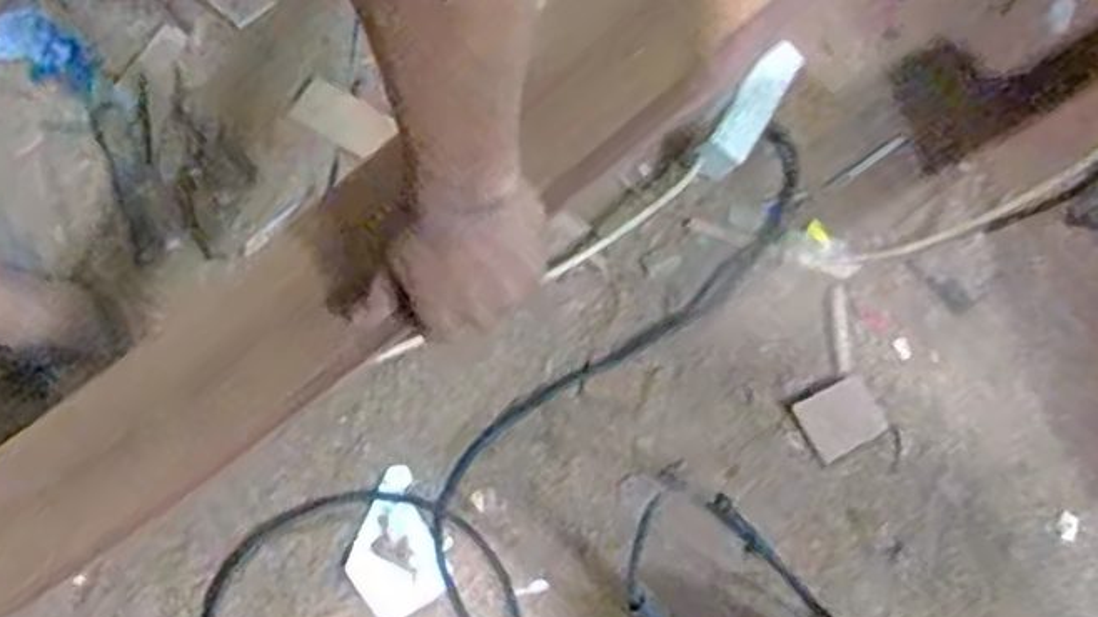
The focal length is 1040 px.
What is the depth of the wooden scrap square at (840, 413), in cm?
90.2
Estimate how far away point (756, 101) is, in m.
0.93
